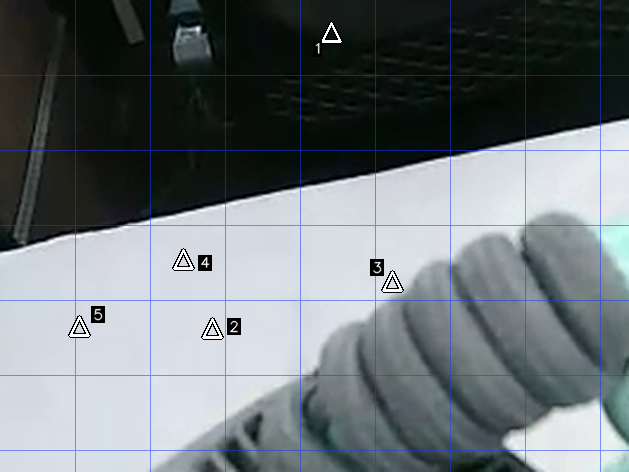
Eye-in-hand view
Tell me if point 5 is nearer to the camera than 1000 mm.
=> Yes.
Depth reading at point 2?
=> About 486 mm.
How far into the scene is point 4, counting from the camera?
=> About 522 mm.
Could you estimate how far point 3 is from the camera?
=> About 480 mm.
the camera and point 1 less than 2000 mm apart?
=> Yes.
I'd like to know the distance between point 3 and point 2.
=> About 83 mm.
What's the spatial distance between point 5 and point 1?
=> About 378 mm.
